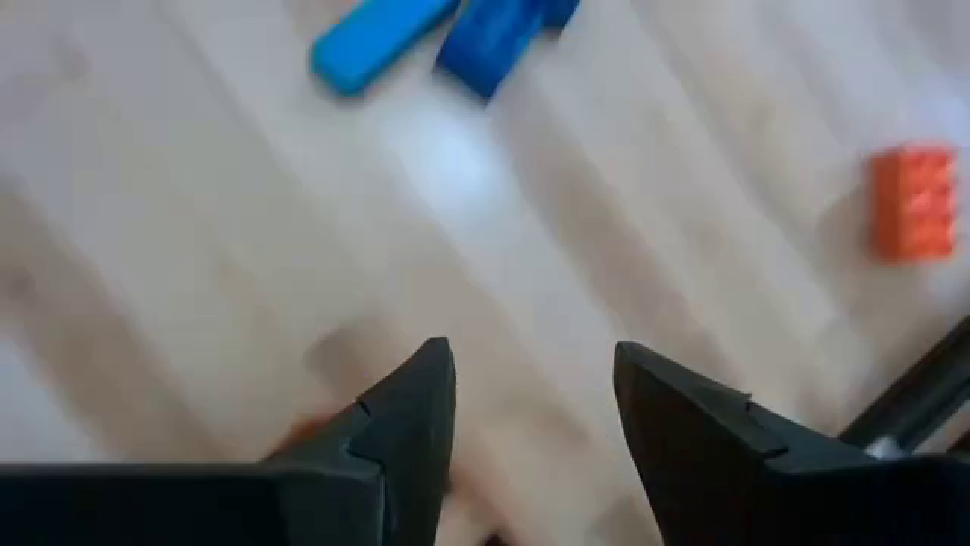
Query: To keep a napkin apart from the orange block at <914, 200>, which side of the photo, right or left, should it be placed on?
Result: Left
Query: Were this image turned on its side counterclockwise, would the orange block at <914, 200> be shown above or below the blue bar?
Result: Above
Query: To measure how far the blue bar is from the gripper, holding the tape's zero end at the gripper, which way would the tape run as seen from the camera, left or right?
Result: Left
